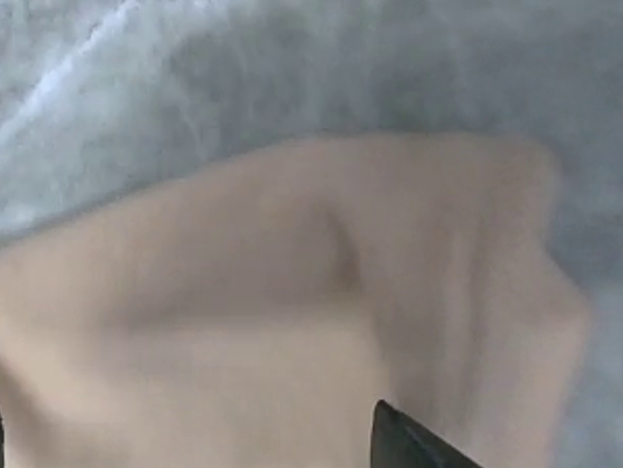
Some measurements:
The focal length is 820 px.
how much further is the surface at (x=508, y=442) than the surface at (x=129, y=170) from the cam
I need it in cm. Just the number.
2.6
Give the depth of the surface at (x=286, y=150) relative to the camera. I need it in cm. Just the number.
17.1
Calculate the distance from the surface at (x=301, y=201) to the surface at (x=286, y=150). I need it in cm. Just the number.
1.1
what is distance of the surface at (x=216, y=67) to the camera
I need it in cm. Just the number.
16.5
